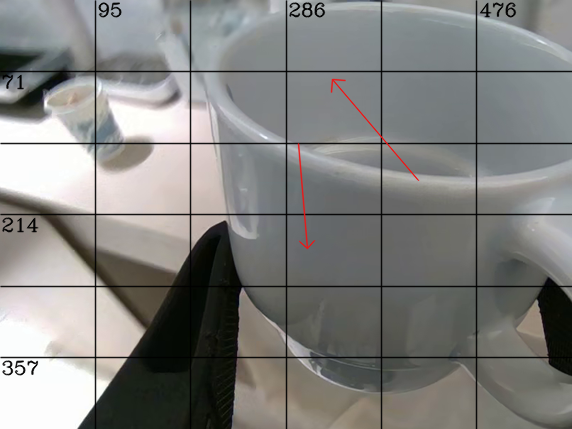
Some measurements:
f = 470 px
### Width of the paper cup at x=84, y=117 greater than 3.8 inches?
no

